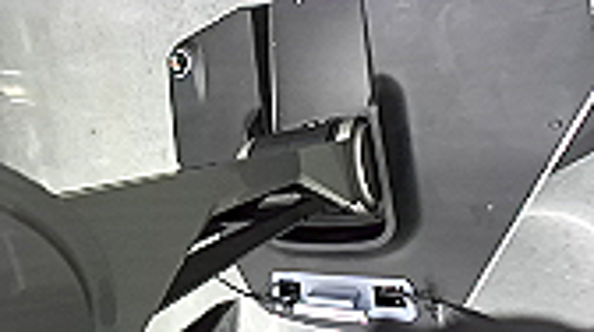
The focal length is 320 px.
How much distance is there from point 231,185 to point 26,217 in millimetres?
119

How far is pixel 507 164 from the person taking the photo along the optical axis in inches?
13.90

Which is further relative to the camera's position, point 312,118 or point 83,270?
point 312,118

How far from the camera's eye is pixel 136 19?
42.18 inches

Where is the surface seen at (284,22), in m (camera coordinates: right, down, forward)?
(-0.020, -0.252, 0.563)

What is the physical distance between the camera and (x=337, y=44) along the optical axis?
504 millimetres

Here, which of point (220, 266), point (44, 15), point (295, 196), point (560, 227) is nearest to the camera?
point (220, 266)

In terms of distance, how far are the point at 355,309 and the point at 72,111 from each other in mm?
1465

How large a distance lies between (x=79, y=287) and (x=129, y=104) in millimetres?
1197

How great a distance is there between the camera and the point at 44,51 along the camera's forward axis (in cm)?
138.4

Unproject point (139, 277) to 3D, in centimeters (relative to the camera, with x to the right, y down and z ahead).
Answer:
(-7.3, 5.2, 14.9)

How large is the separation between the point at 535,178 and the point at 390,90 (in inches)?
7.39

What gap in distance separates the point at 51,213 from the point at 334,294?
16.43 inches

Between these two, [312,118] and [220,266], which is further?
[312,118]

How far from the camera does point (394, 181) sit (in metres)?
0.41

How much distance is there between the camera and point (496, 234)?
360 mm

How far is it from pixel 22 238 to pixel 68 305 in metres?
0.03

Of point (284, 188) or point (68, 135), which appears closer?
point (284, 188)

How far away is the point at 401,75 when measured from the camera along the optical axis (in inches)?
15.90

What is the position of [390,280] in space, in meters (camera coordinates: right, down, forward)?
(0.123, 0.151, 0.417)

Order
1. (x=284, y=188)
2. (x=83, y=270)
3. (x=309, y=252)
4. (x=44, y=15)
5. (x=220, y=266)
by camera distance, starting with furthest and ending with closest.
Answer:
(x=44, y=15) → (x=309, y=252) → (x=284, y=188) → (x=220, y=266) → (x=83, y=270)

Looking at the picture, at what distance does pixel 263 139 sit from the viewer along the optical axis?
1.432 ft

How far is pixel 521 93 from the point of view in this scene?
13.60 inches
